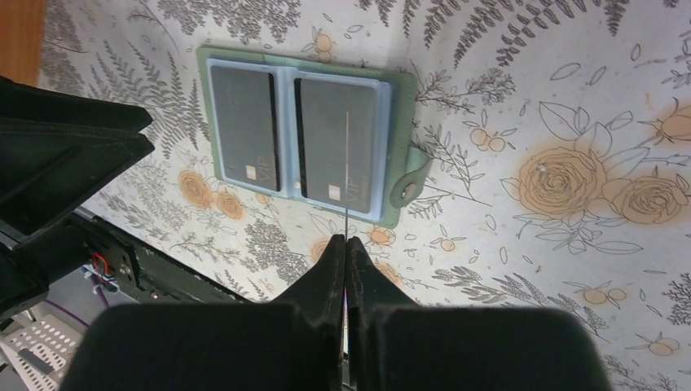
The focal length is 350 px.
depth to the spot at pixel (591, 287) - 207 mm
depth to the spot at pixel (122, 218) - 410 mm
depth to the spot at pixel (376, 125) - 206 mm
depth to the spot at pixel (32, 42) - 317 mm
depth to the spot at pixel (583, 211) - 189 mm
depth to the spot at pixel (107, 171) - 203 mm
